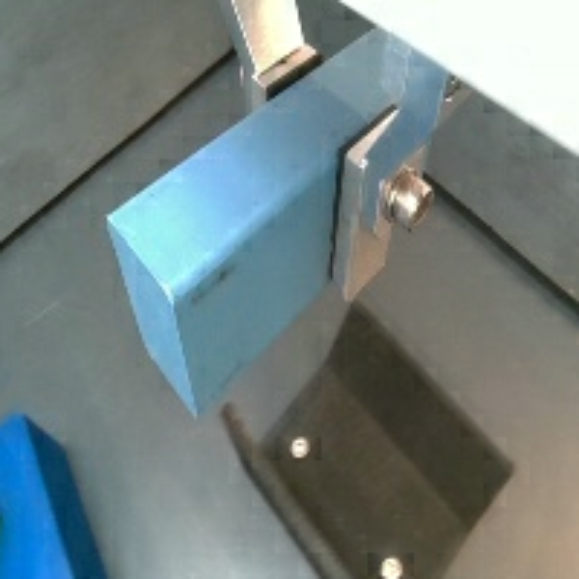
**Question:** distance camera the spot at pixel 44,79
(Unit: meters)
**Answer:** 0.383 meters

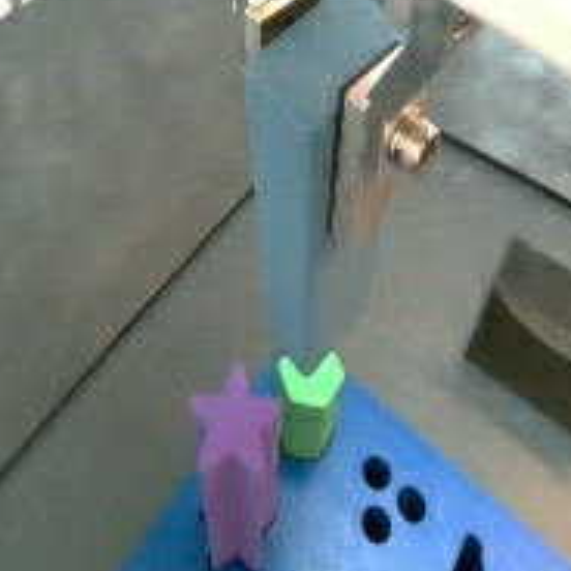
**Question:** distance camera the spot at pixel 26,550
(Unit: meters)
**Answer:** 0.333 meters

